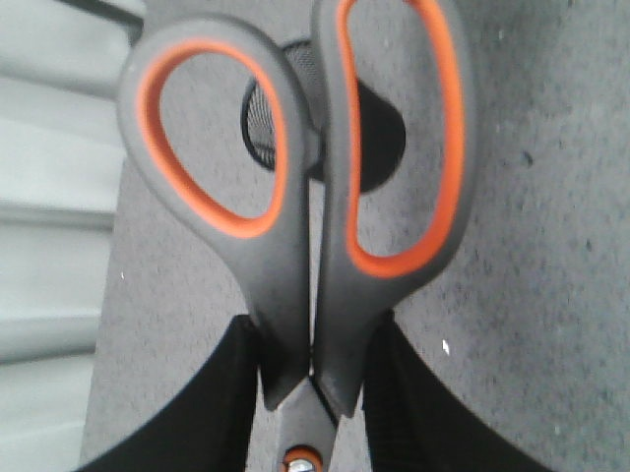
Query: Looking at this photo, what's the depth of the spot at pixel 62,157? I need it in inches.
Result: 19 inches
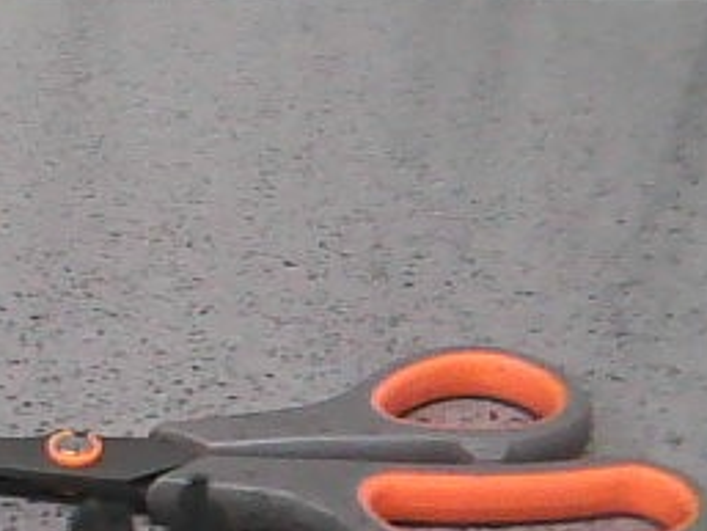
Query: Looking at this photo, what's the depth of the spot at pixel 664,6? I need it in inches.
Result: 25 inches
